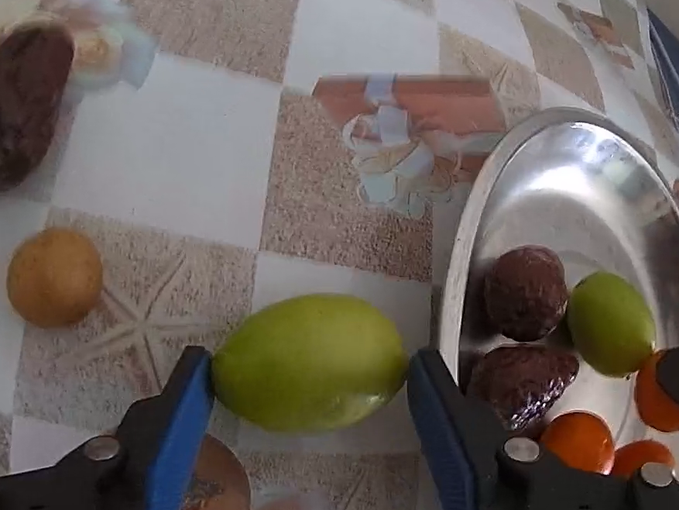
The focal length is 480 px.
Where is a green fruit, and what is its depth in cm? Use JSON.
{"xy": [312, 363], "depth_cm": 11.2}
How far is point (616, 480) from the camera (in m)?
0.07
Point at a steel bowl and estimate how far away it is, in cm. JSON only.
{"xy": [566, 184], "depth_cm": 21.4}
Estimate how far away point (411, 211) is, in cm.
18.0
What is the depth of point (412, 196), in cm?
18.2
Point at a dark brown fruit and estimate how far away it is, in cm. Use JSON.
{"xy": [527, 293], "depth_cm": 15.9}
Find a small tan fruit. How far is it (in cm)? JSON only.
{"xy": [54, 282], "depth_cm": 10.6}
